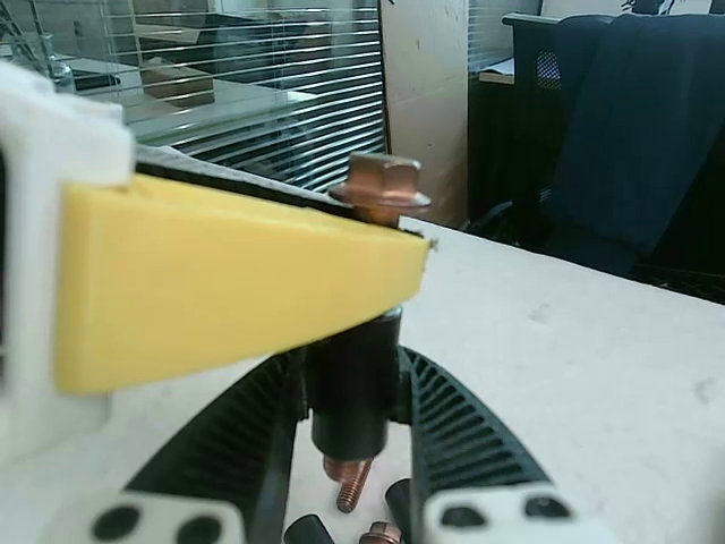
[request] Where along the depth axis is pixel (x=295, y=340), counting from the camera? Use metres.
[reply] 0.085 m
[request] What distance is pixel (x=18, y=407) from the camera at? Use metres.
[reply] 0.058 m
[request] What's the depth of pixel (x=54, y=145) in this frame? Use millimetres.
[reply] 56 mm
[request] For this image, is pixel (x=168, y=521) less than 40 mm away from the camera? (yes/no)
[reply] no
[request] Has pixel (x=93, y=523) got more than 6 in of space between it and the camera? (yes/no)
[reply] no
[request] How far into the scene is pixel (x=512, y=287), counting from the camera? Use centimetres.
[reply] 40.9 cm
